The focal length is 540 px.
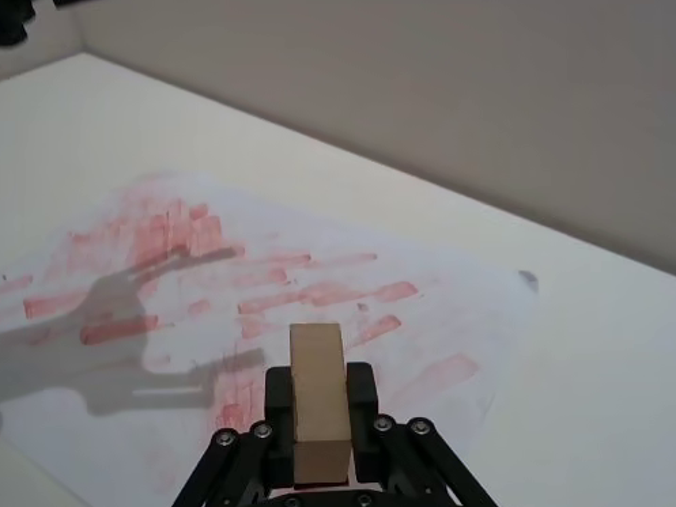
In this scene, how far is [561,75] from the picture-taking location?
279 mm

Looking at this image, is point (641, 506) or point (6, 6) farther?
point (641, 506)

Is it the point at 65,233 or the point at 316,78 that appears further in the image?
the point at 316,78

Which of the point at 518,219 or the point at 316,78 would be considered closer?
the point at 518,219

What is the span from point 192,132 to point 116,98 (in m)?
0.123

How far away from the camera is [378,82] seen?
1.182 feet

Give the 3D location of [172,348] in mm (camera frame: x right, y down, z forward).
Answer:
(-85, 49, 269)

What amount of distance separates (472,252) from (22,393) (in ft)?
0.818

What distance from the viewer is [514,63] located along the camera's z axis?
0.291m

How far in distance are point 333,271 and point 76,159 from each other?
0.254 m

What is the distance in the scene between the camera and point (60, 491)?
21.4 centimetres

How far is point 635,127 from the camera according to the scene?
10.60 inches

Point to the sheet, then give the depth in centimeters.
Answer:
[469, 311], 28.1 centimeters

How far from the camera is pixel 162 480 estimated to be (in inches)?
8.51

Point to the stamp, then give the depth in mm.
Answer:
(314, 358), 170 mm

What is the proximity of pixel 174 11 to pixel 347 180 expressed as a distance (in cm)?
23.9

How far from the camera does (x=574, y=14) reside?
0.845 ft

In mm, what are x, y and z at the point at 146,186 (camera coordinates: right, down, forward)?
(-142, -49, 387)

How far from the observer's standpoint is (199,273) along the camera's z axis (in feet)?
1.021
